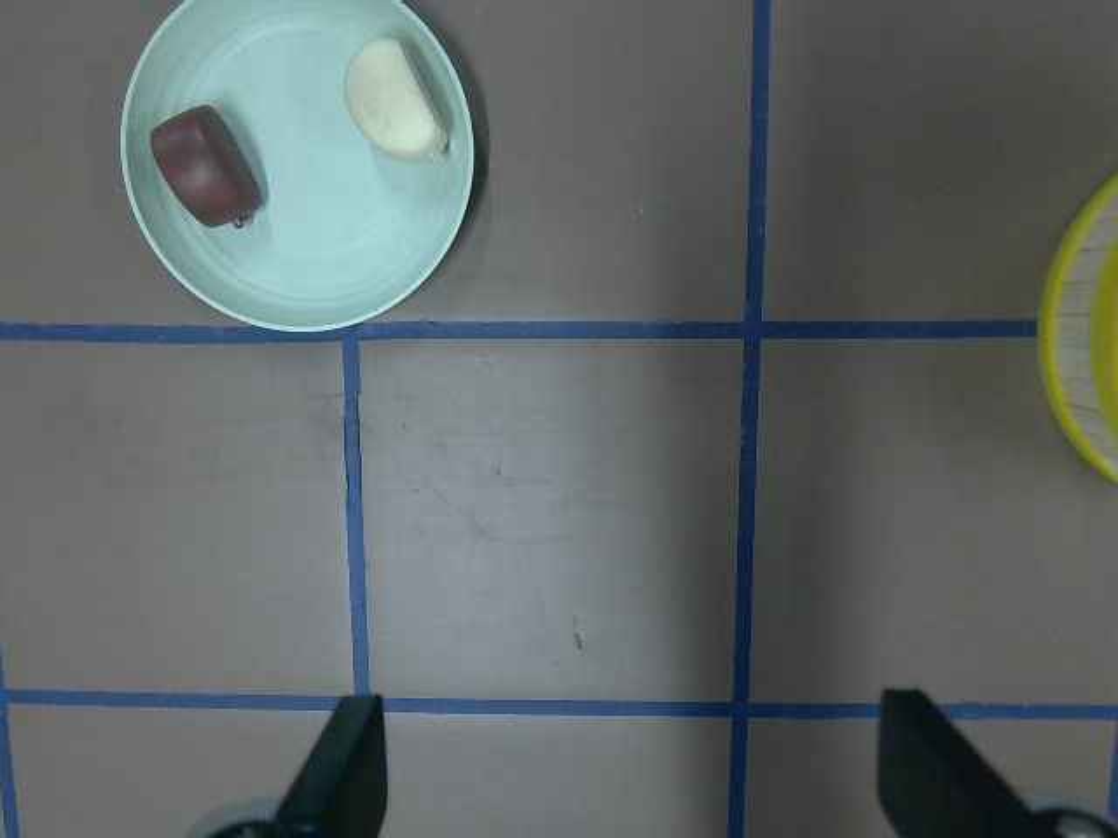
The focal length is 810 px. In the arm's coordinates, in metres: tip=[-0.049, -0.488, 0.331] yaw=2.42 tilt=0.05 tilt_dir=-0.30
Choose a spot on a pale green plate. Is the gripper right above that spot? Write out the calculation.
Pale green plate: pixel (355, 226)
Going straight down, the gripper lands at: (607, 447)
Error right in the picture: about -0.147 m
Error up in the picture: about 0.134 m
Picture right, in the arm's axes = (cos(yaw), sin(yaw)) = (cos(2.42), sin(2.42)) = (-0.751, 0.661)
Picture up, in the arm's axes = (-sin(yaw), cos(yaw)) = (-0.661, -0.751)
Move = error right * picture right + error up * picture up = -0.147 * (-0.751, 0.661) + 0.134 * (-0.661, -0.751) = (0.022, -0.198) m
New position = tip + move = (-0.049, -0.488) + (0.022, -0.198) = (-0.027, -0.686) m
Length of the move = sqrt(0.022^2 + (-0.198)^2) = 0.199 m
Lined up (within 0.02 m)? 0.199 >= 0.02, so no
